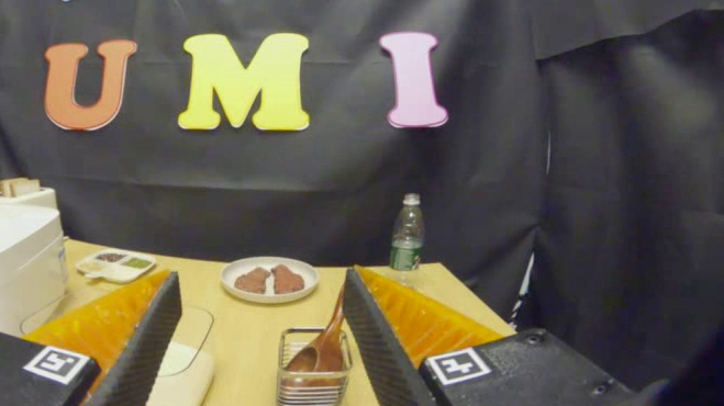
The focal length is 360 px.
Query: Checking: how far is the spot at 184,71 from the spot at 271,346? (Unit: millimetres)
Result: 787 mm
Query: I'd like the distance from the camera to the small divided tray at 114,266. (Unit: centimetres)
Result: 61 cm
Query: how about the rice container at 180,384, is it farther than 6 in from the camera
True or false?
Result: True
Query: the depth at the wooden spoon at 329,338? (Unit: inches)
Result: 15 in
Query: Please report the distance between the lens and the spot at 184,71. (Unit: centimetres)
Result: 78 cm
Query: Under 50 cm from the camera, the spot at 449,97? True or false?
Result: False
